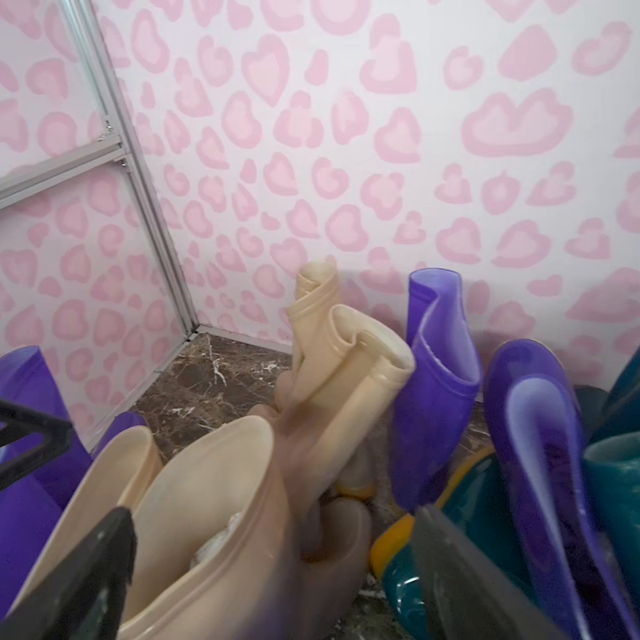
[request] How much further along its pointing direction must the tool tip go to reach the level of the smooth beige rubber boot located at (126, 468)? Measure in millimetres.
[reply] About 134 mm along the axis.
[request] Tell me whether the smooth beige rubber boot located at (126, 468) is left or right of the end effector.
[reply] Left!
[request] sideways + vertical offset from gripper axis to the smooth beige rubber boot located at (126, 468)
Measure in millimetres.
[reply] It's 111 mm to the left and 126 mm down in the gripper's frame.
